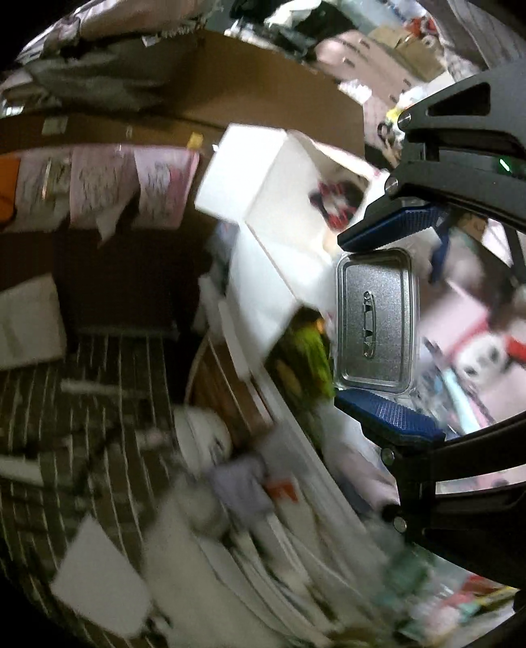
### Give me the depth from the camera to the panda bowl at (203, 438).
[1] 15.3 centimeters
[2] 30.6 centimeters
2

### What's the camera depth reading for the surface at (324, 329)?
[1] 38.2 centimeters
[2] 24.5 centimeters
1

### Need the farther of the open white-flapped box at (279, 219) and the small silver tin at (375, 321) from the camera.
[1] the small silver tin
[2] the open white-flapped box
2

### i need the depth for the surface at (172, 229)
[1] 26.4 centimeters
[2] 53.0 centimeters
2

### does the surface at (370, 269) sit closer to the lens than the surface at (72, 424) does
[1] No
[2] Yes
2

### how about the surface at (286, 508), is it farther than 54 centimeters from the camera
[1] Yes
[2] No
2

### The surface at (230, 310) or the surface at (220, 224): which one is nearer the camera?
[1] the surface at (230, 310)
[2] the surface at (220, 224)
1

